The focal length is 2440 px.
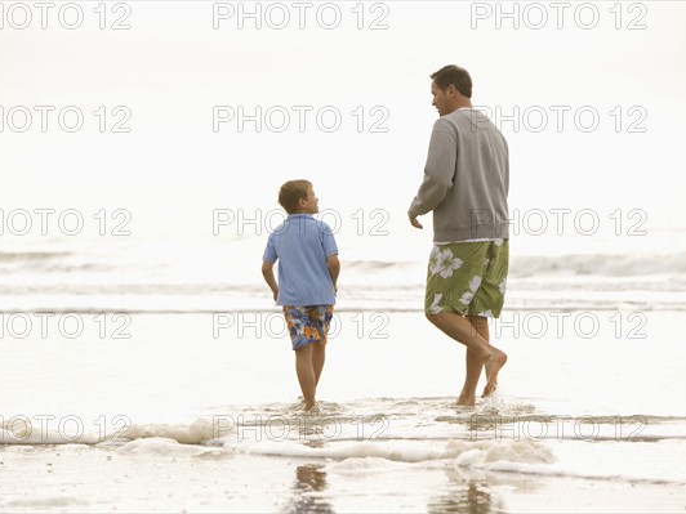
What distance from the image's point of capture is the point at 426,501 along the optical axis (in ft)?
27.1

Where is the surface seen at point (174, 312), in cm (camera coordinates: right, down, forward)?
(-222, 73, 3212)

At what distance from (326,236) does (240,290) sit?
1197 inches

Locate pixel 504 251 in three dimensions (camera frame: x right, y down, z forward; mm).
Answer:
(900, -29, 13556)

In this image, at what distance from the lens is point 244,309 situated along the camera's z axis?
33.4 metres

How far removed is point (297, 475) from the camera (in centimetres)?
933

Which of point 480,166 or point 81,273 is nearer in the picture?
point 480,166

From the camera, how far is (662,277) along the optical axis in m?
48.6

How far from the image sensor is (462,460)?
9665 mm

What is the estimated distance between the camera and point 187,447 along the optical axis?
34.8 ft

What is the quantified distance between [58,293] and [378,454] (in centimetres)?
3454

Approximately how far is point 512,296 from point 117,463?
29250mm

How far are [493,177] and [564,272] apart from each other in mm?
38929

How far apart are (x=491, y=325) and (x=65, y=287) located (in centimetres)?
2152

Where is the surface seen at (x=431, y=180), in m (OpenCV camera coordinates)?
(0.47, -0.40, 12.84)

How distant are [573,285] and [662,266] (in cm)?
446

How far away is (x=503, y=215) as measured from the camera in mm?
13376

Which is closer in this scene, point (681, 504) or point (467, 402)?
point (681, 504)

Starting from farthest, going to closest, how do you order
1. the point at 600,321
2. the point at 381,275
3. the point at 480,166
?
1. the point at 381,275
2. the point at 600,321
3. the point at 480,166

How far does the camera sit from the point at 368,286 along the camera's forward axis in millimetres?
48438

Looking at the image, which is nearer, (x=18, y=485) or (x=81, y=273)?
(x=18, y=485)

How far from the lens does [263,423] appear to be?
1234 cm

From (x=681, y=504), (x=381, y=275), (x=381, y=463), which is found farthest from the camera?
(x=381, y=275)
